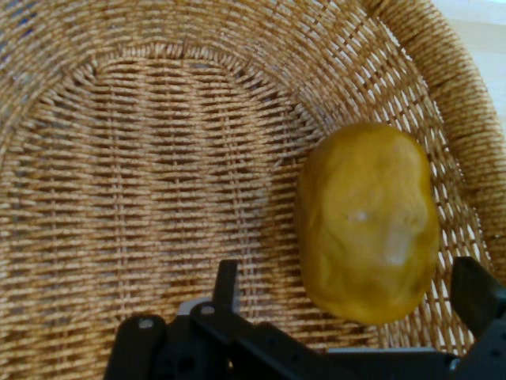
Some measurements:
For the yellow potato @ (368, 226), the width is 5.9 centimeters.
The longest visible dimension of the yellow potato @ (368, 226) is 8.9 centimeters.
The estimated distance from the basket @ (162, 122) to the yellow potato @ (368, 226) is 12.0 centimeters.
